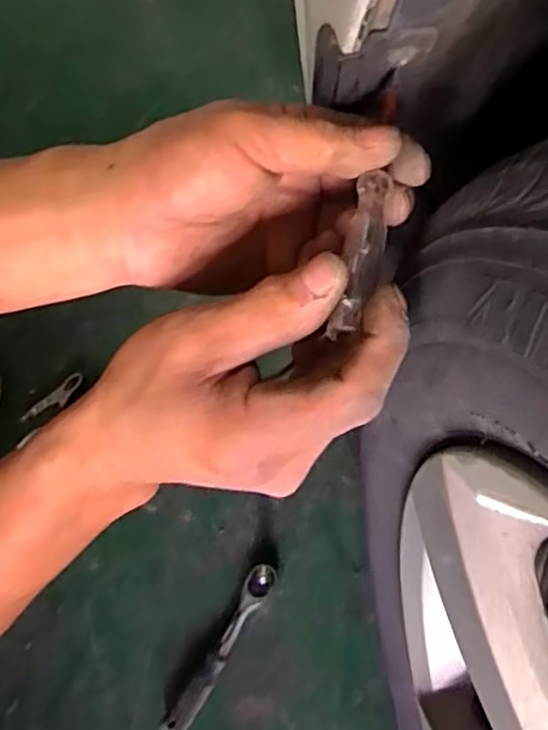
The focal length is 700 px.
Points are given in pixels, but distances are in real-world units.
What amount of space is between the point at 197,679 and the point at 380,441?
1.022ft

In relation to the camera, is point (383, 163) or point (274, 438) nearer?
point (274, 438)

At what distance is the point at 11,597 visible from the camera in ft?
1.028

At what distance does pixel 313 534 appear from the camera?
0.647m

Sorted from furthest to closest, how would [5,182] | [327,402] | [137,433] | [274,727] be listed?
[274,727]
[5,182]
[137,433]
[327,402]

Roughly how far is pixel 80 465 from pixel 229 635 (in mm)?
367

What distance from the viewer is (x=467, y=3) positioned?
0.278 metres

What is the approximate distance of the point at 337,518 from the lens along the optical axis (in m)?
0.648

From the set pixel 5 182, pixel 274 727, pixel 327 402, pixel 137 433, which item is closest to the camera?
pixel 327 402

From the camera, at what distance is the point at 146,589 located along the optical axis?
631mm

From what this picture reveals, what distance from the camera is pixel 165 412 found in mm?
254

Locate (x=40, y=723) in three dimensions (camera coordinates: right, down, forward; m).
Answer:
(-0.185, 0.285, 0.583)

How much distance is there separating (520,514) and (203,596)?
1.310 ft

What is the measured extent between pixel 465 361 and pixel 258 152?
0.115 metres

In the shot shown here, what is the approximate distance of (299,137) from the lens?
0.274m

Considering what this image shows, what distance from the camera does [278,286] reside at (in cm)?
25.6

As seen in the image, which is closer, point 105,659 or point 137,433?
point 137,433

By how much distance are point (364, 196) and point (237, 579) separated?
432mm

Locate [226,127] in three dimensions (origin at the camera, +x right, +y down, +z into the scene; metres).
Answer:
(-0.018, -0.092, 0.271)

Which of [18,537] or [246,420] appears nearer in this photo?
[246,420]

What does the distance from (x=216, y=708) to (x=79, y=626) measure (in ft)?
0.445

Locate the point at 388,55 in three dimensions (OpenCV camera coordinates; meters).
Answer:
(0.051, -0.137, 0.303)

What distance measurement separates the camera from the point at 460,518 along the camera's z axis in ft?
0.957
